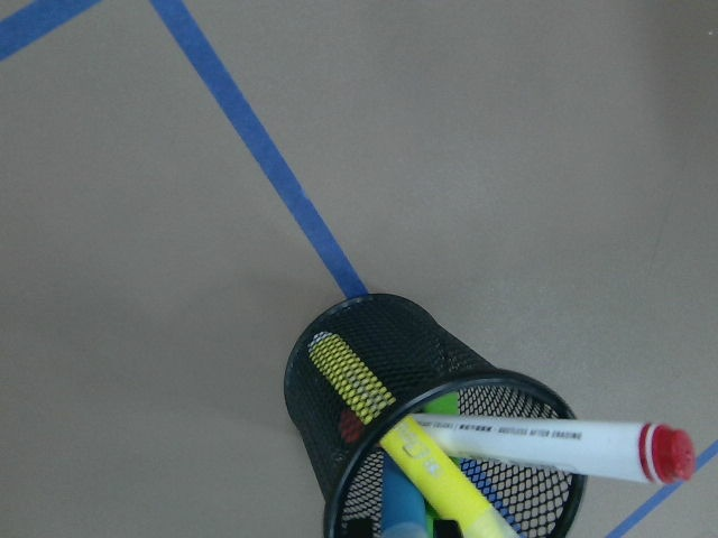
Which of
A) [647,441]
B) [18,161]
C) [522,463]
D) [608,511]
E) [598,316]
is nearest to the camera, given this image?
[647,441]

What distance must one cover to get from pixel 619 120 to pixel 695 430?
21.0cm

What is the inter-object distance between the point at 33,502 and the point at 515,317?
0.235 metres

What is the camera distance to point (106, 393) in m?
0.214

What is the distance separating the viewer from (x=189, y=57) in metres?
0.195

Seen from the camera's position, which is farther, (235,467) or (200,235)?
(235,467)

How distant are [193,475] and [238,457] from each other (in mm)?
21

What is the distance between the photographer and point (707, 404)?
1.077 ft

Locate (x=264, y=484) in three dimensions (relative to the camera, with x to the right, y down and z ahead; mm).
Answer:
(-45, 104, 246)

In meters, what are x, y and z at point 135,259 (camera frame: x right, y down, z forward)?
(-0.089, -0.003, 0.206)

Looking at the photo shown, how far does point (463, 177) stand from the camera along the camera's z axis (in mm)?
241

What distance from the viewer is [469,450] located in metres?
0.173

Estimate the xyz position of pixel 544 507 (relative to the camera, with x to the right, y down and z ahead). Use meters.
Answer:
(0.070, 0.091, 0.195)

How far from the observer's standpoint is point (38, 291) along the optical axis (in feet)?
0.650

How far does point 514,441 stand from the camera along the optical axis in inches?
6.35

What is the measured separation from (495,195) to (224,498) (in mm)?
191

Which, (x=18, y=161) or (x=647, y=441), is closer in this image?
(x=647, y=441)

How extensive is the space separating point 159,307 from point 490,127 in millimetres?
167

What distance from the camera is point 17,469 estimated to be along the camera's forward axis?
0.211m

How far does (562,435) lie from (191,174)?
161 mm

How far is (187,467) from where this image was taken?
23.2 centimetres

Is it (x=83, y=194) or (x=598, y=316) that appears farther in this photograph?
(x=598, y=316)

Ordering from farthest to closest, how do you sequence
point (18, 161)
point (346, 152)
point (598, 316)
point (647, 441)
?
point (598, 316) → point (346, 152) → point (18, 161) → point (647, 441)
